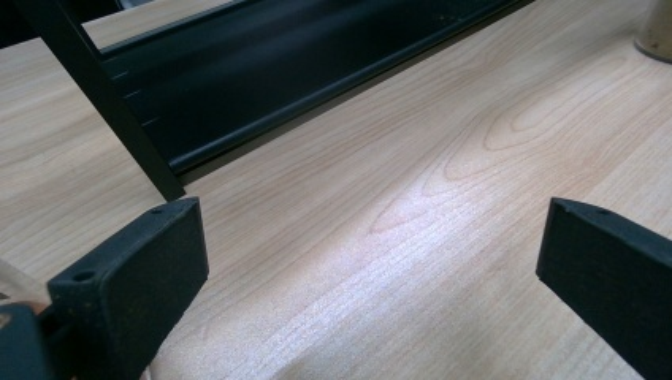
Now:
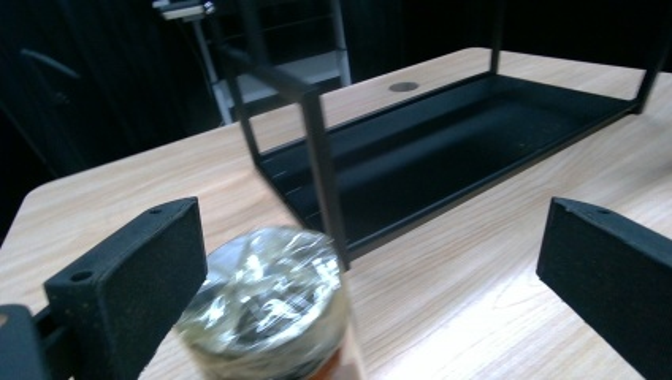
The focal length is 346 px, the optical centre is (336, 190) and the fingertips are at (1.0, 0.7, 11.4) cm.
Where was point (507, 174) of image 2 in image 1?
[421, 56]
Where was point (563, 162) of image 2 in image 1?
[492, 36]
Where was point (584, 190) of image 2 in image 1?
[512, 69]
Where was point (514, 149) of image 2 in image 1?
[431, 23]
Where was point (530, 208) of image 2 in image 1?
[442, 94]
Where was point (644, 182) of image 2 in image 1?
[586, 53]
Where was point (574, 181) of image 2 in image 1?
[502, 58]
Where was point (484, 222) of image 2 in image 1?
[380, 116]
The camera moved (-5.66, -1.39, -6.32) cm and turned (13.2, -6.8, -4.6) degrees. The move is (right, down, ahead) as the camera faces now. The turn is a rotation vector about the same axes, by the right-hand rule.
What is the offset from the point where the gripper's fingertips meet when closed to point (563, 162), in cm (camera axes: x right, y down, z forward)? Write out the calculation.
Match in image 1: (492, 36)
Lens distortion: small
With the camera's turn undone = (492, 36) rotated by (-13.2, 6.8, 4.6) degrees = (540, 132)
Disparity in y = 132 - 162 = -30 px
Pixels from centre = 132 - 190 = -58 px
Depth = (focal length × move down - pixels from centre × move ahead) / disparity = (346 × (-1.39) - (-58) × (-6.32)) / (-30) = (-480.94 - 366.56) / (-30) = -847.5 / (-30) = 28.2 cm
Right of the camera ≈ 18.7 cm
Down from the camera ≈ -2.3 cm
Offset = (right, down, depth) - fingertips = (18.7, -2.3, 28.2) - (1.0, 0.7, 11.4) = (17.7, -3.0, 16.8) cm
Between the fingers? no
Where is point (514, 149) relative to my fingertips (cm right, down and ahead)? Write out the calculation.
Match in image 1: (431, 23)
Lens distortion: small
With the camera's turn undone = (431, 23) rotated by (-13.2, 6.8, 4.6) degrees = (477, 117)
Disparity in x = 477 - 514 = -37 px
Pixels from centre = 477 - 336 = 141 px
Depth = (focal length × move right - pixels from centre × move ahead) / disparity = (346 × (-5.66) - 141 × (-6.32)) / (-37) = (-1958.36 - (-891.12)) / (-37) = -1067.24 / (-37) = 28.8 cm
Right of the camera ≈ 14.9 cm
Down from the camera ≈ -3.5 cm
Offset = (right, down, depth) - fingertips = (14.9, -3.5, 28.8) - (1.0, 0.7, 11.4) = (13.9, -4.2, 17.4) cm
Between the fingers? no
